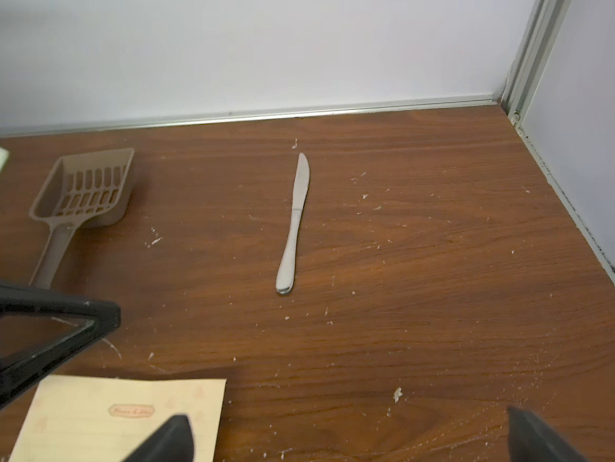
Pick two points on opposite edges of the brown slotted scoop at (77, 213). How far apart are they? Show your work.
True size ≈ 8.3 cm
Opposite edges: (39, 193), (99, 226)
Apparent size = √((99 - 39)² + (226 - 193)²) = 68 px
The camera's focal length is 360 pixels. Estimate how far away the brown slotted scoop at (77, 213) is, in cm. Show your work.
Distance from the camera = focal length × true size / apparent size = 360 × 8.3 / 68 = 43.9 cm
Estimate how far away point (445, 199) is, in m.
0.465
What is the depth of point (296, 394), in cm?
30.2
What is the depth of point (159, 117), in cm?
55.6
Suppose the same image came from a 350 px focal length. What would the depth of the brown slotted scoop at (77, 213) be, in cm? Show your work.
Distance from the camera = focal length × true size / apparent size = 350 × 8.3 / 68 = 42.7 cm
